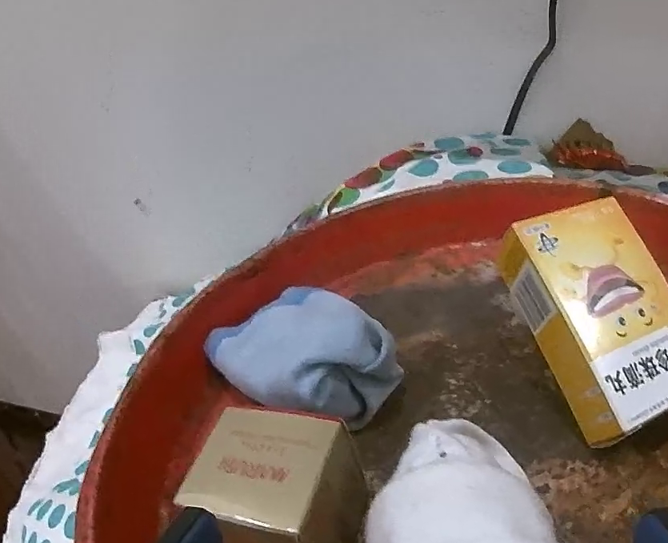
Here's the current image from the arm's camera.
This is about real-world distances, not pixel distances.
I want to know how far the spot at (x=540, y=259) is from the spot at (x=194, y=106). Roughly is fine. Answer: Somewhere around 17 in.
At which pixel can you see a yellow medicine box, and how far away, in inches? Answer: (x=607, y=331), 6 in
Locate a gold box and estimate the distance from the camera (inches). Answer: (x=279, y=499), 5 in
